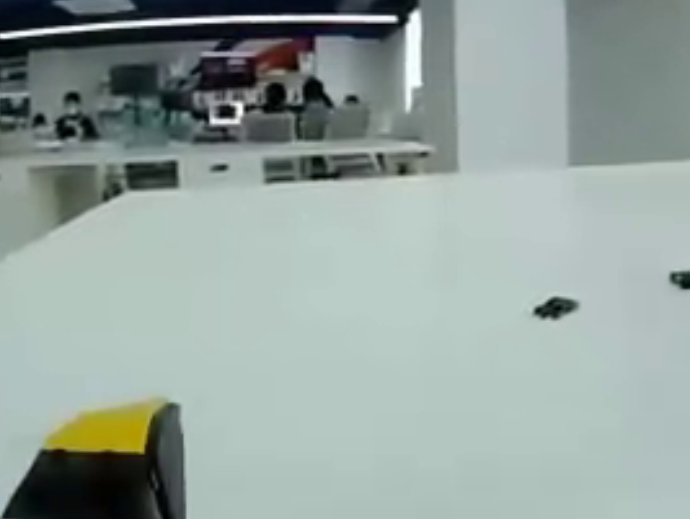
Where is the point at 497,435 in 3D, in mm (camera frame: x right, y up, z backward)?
(62, -78, -224)

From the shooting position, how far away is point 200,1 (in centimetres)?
503.7

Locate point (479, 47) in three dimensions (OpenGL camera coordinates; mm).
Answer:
(867, 1381, -3319)

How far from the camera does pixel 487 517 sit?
0.174 metres

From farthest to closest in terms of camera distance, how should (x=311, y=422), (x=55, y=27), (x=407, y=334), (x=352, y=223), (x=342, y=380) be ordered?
(x=55, y=27) > (x=352, y=223) > (x=407, y=334) > (x=342, y=380) > (x=311, y=422)

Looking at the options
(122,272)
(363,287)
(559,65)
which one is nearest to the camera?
(363,287)

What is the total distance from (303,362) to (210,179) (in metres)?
2.346

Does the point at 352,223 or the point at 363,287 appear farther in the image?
the point at 352,223

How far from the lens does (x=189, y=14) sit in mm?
5083

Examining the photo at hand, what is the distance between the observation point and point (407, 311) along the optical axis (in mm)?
380

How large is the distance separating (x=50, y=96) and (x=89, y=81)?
0.497m

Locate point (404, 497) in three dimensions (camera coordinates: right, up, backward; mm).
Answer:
(19, -90, -192)

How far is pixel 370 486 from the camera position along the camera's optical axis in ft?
0.656

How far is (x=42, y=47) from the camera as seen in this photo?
4.953m

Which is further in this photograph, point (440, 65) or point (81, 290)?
point (440, 65)

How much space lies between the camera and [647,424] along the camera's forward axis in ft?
0.683

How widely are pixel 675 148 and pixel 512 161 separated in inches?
44.07

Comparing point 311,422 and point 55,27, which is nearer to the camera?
point 311,422

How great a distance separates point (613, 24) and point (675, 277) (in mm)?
3649

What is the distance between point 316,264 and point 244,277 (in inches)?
2.85

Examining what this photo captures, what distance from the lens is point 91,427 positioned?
9.8 cm

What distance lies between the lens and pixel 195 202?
2.828 ft

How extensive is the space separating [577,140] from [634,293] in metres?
3.963
